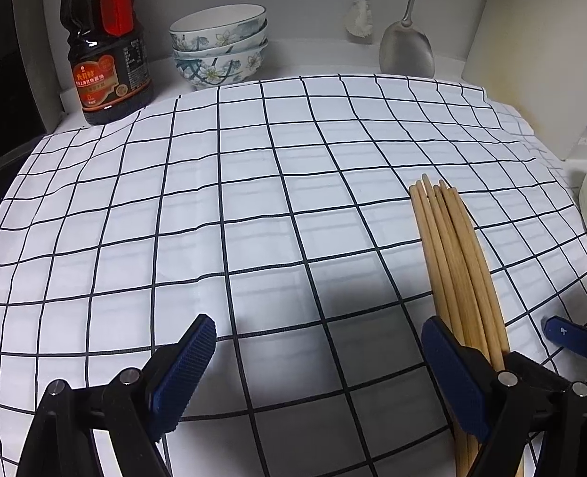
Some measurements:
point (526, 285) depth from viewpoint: 6.5 inches.
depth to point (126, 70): 9.9 inches.
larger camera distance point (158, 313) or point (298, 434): Point (158, 313).
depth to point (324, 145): 9.9 inches.
